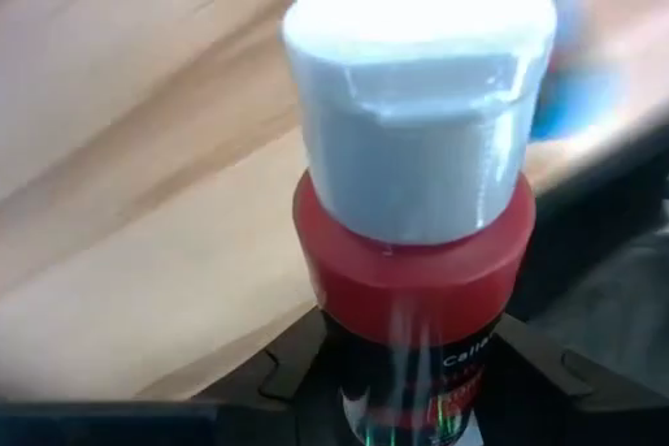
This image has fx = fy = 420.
how far r the fingers from the white cap at (418, 111)
about 7.4 cm
In the camera on the hand, the red paint bottle at (412, 275) is how much up or down from the gripper center line?
3.2 cm up
